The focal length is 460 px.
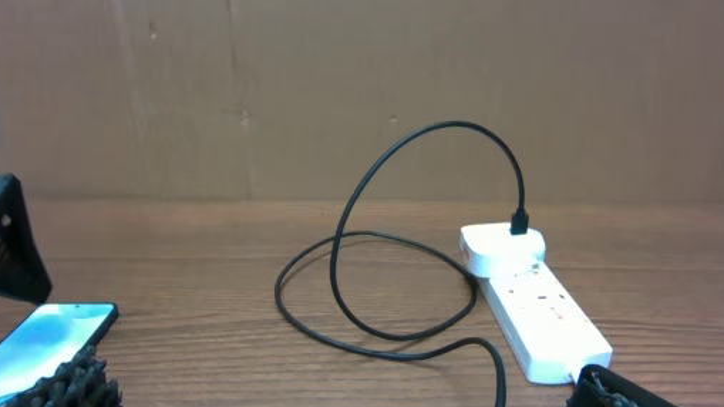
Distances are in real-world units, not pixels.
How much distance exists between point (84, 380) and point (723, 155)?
712 millimetres

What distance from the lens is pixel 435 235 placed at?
1.750ft

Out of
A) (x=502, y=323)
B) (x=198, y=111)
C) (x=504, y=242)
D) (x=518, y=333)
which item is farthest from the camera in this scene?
(x=198, y=111)

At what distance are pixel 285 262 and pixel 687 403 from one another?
0.356 metres

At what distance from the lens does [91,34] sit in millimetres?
556

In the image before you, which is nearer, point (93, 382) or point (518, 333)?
point (93, 382)

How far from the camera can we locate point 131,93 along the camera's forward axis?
1.912 feet

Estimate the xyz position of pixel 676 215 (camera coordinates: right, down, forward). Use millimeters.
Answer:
(385, 15, 570)

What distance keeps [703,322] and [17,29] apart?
793 millimetres

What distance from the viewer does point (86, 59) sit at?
22.37 inches

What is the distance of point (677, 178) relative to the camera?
0.597 metres

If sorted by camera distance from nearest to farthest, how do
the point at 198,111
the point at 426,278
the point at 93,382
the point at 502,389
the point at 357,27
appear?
1. the point at 93,382
2. the point at 502,389
3. the point at 426,278
4. the point at 357,27
5. the point at 198,111

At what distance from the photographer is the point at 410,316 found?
400mm

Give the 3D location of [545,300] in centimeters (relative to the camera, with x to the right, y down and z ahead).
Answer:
(14.8, 7.9, 37.3)

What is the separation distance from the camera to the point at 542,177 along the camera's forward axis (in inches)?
23.83

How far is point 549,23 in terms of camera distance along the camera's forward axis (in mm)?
529

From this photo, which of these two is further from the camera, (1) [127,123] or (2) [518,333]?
(1) [127,123]

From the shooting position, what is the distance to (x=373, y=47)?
54.9 cm

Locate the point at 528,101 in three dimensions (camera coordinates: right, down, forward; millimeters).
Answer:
(201, -122, 566)

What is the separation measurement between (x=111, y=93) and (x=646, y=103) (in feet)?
2.164

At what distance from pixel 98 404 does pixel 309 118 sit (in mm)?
523

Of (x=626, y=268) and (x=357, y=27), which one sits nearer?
(x=626, y=268)

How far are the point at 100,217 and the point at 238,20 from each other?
12.14 inches
